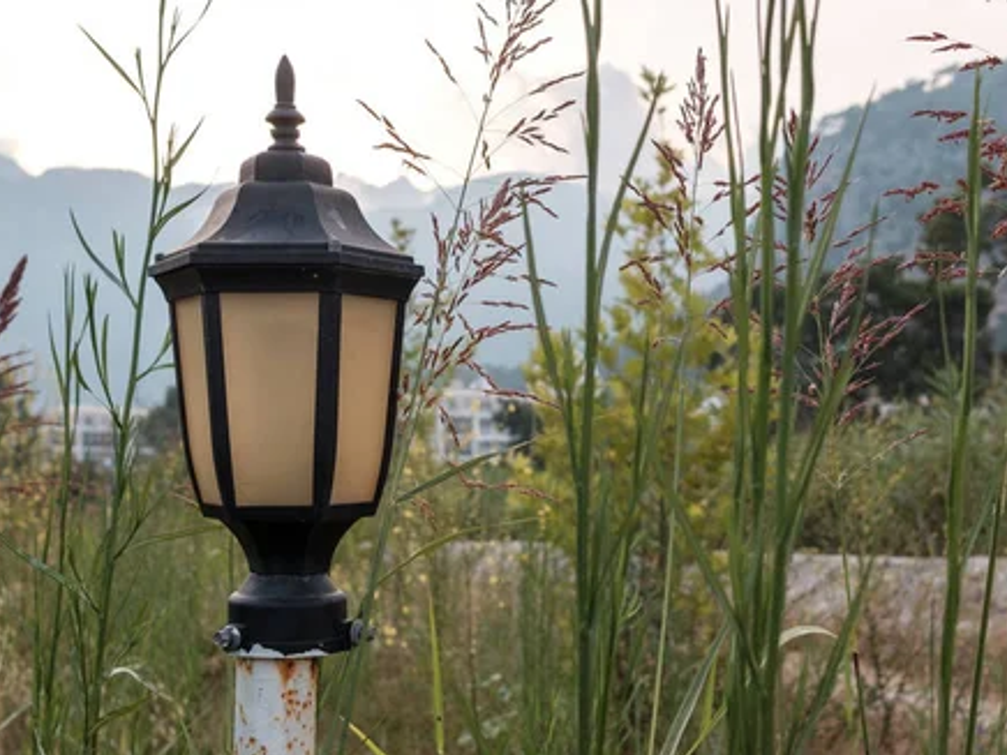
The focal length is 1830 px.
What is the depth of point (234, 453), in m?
1.302
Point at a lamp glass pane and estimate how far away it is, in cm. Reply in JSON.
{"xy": [271, 393], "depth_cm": 128.9}
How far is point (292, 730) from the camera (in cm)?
128.2
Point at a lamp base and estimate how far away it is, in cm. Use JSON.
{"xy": [287, 617], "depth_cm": 128.9}
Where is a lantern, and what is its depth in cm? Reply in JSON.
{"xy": [289, 382], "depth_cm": 128.9}
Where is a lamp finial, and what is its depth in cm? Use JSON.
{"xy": [285, 109], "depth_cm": 138.9}
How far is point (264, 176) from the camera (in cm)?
135.9
